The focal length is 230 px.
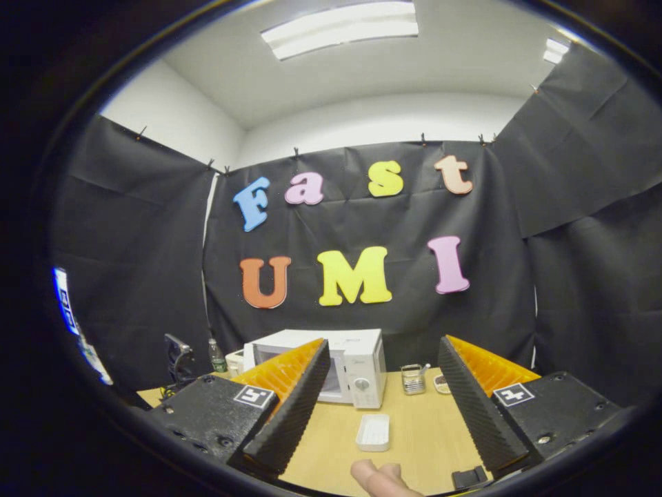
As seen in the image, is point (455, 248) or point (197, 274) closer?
point (455, 248)

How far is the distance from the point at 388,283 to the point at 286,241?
24.20 inches

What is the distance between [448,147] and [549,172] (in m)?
0.71

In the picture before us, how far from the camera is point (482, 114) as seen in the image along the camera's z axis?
56.71 inches

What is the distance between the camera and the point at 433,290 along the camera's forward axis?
0.97 metres

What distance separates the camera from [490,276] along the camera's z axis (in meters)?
0.89

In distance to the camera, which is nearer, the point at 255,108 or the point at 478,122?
the point at 478,122

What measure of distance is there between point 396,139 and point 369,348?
4.640ft

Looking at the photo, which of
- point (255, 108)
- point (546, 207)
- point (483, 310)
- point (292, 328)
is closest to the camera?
point (546, 207)

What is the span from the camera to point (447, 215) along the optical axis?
103.8cm

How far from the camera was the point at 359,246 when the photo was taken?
1134 mm

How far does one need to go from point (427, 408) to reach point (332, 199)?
47.48 inches

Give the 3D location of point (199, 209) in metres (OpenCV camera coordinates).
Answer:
(-0.950, -0.309, 1.348)

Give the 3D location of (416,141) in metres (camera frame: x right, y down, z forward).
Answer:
(0.522, -0.801, 1.210)

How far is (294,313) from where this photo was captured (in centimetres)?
111.8

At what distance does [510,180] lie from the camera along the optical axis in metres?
0.89

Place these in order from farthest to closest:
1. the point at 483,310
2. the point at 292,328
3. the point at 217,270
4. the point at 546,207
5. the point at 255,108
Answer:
the point at 255,108 → the point at 217,270 → the point at 292,328 → the point at 483,310 → the point at 546,207

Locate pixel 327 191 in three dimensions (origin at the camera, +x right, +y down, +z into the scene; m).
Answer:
(-0.027, -0.377, 1.264)

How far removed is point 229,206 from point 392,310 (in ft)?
4.19

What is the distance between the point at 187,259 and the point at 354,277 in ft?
3.49

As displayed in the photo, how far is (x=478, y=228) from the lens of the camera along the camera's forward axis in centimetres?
95.5

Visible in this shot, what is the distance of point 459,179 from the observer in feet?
3.46

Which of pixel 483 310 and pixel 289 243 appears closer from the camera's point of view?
pixel 483 310
